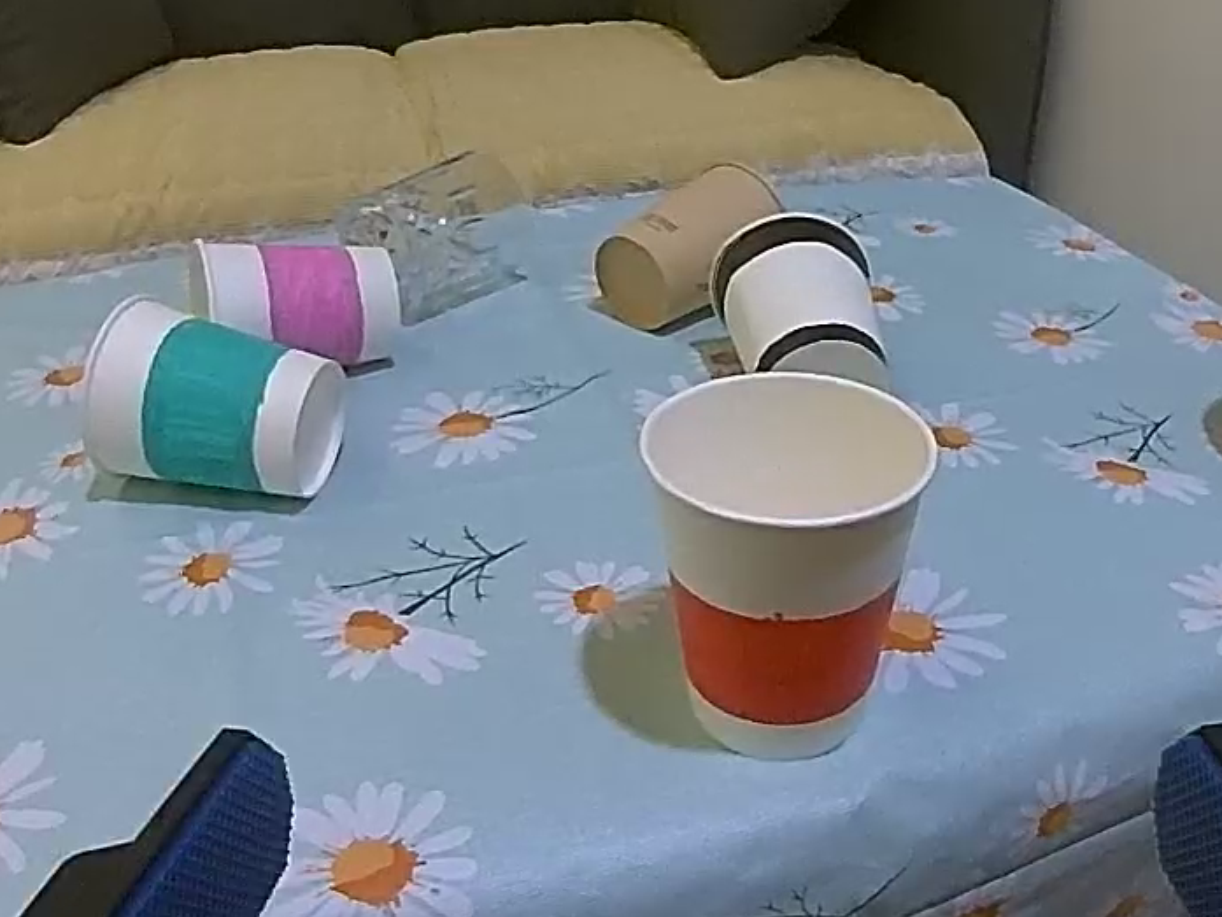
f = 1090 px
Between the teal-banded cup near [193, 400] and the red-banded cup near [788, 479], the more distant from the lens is the teal-banded cup.
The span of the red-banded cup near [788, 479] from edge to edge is 6.1 cm.
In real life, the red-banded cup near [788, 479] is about 10.5 cm long.
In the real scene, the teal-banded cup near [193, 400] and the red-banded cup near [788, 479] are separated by 23.0 cm, point to point.
